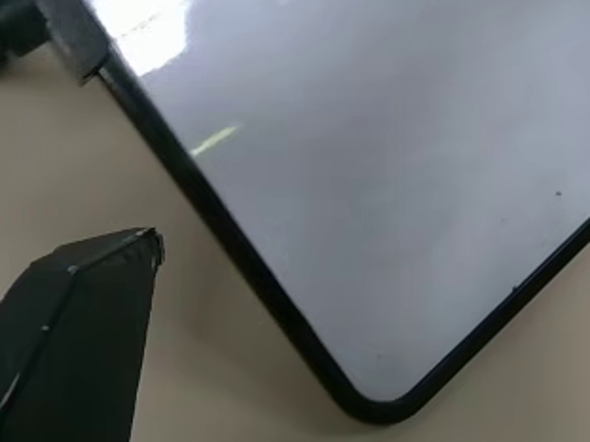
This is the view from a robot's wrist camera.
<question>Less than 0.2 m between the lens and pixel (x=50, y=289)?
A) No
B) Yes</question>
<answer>B) Yes</answer>
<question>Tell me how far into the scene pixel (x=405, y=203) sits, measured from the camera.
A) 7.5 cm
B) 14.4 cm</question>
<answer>B) 14.4 cm</answer>
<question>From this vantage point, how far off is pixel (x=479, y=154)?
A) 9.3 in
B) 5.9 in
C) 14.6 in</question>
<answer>B) 5.9 in</answer>
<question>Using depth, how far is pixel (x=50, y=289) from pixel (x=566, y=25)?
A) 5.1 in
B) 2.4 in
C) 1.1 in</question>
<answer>A) 5.1 in</answer>
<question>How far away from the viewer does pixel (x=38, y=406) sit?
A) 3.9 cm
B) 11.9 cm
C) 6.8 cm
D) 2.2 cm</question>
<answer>C) 6.8 cm</answer>
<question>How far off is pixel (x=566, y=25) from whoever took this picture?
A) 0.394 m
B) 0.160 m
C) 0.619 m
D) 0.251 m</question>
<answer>B) 0.160 m</answer>
